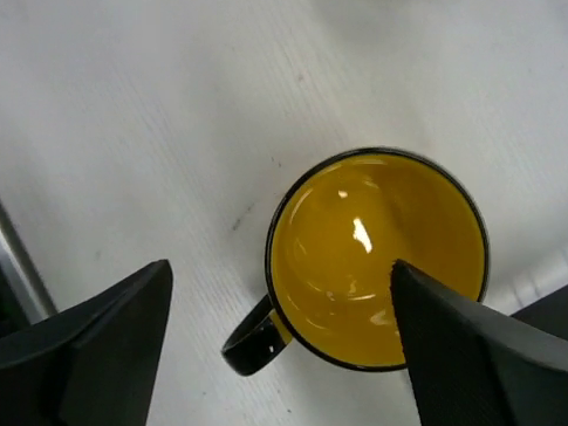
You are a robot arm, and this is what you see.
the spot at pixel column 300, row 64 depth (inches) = 10.0
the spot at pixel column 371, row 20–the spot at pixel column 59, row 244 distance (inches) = 8.5
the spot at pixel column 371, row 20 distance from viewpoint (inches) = 9.9
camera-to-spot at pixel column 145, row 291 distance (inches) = 4.8
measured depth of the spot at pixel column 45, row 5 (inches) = 9.9
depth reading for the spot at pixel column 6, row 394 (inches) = 2.5
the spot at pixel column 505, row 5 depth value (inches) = 9.9
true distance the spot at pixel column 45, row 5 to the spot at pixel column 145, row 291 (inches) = 8.3
